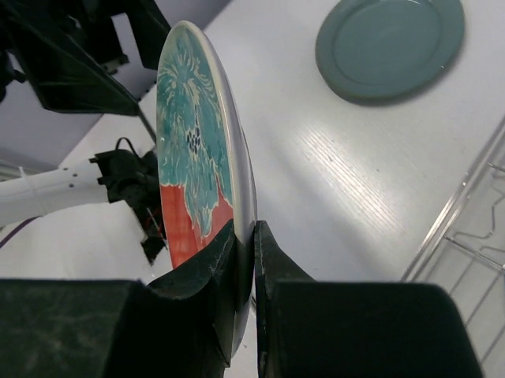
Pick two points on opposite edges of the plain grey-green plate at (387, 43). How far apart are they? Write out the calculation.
Physical size: about 21.6 cm
Edges: (315, 52), (458, 52)
Size in pixels = 458 - 315 = 143 px
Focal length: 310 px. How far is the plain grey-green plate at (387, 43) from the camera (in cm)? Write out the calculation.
Distance = focal length * physical size / size in pixels = 310 * 21.6 / 143 = 46.8 cm
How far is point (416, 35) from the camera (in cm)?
47.5
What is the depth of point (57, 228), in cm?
77.0
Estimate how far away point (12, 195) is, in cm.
43.6
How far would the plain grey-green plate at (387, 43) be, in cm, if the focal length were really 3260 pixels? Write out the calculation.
Distance = focal length * physical size / size in pixels = 3260 * 21.6 / 143 = 492.4 cm
